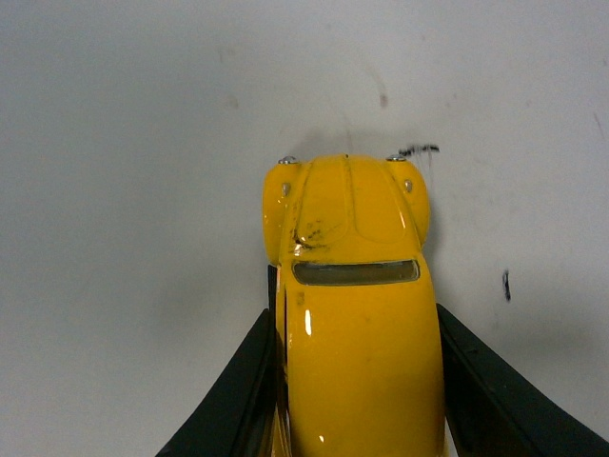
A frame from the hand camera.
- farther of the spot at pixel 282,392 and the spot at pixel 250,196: the spot at pixel 250,196
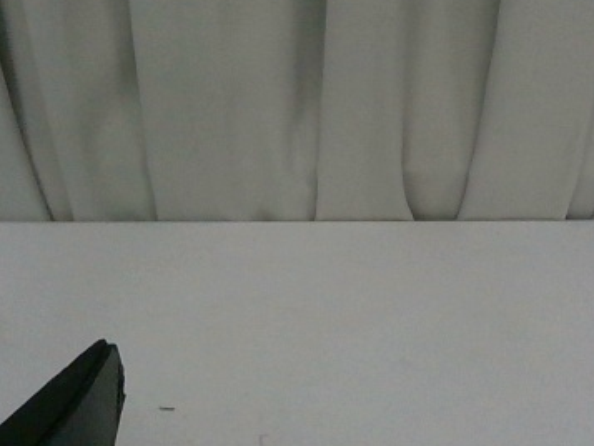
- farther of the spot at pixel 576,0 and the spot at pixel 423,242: the spot at pixel 423,242
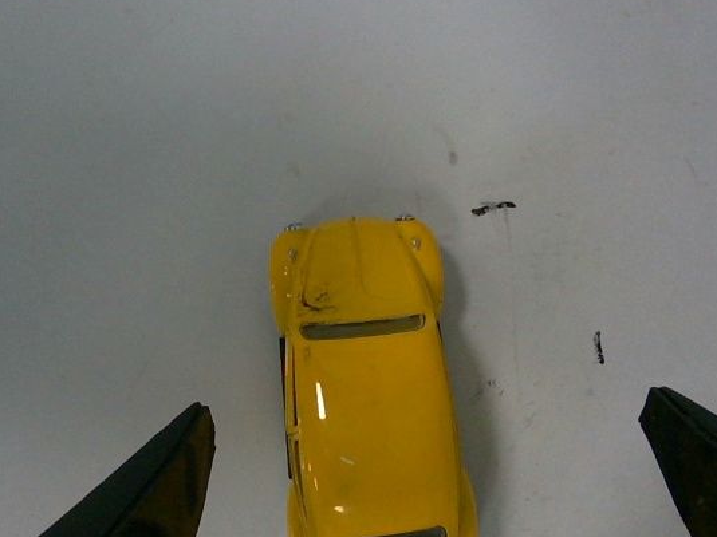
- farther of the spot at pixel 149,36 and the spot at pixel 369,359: the spot at pixel 149,36
